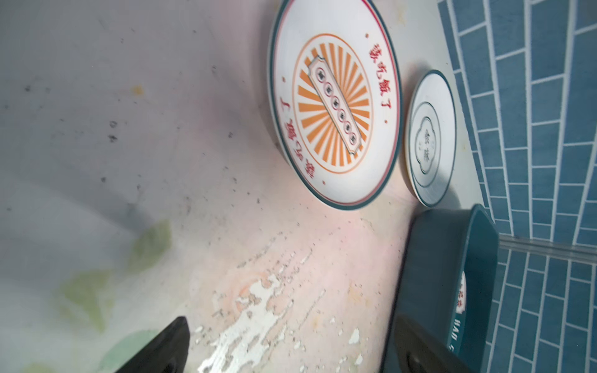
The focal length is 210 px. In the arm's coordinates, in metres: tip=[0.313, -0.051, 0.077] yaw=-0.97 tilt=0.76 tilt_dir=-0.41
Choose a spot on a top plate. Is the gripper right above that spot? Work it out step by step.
Top plate: pixel (430, 139)
Where the gripper would land: (227, 275)
Offset right in the picture ≈ 0.324 m
Offset up in the picture ≈ 0.125 m
Picture right, in the arm's axes = (cos(yaw), sin(yaw)) = (cos(-0.97), sin(-0.97)) = (0.565, -0.825)
Picture up, in the arm's axes = (-sin(yaw), cos(yaw)) = (0.825, 0.565)
Move = offset right × picture right + offset up × picture up = 0.324 × (0.565, -0.825) + 0.125 × (0.825, 0.565) = (0.286, -0.197) m
New position = tip + move = (0.313, -0.051) + (0.286, -0.197) = (0.599, -0.248) m
Distance to move = √(0.286² + (-0.197)²) = 0.347 m
Lined up (within 0.02 m)? 0.347 ≥ 0.02, so no
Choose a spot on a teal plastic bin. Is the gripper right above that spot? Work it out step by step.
Teal plastic bin: pixel (452, 240)
Where the gripper would land: (227, 275)
Offset right in the picture ≈ 0.259 m
Offset up in the picture ≈ -0.006 m (measured parallel to the ground, though from here the point appears above the landing spot)
Picture right, in the arm's axes = (cos(yaw), sin(yaw)) = (cos(-0.97), sin(-0.97)) = (0.565, -0.825)
Picture up, in the arm's axes = (-sin(yaw), cos(yaw)) = (0.825, 0.565)
Move = offset right × picture right + offset up × picture up = 0.259 × (0.565, -0.825) + (-0.006) × (0.825, 0.565) = (0.141, -0.217) m
New position = tip + move = (0.313, -0.051) + (0.141, -0.217) = (0.454, -0.268) m
Distance to move = √(0.141² + (-0.217)²) = 0.259 m
Lined up (within 0.02 m)? 0.259 ≥ 0.02, so no
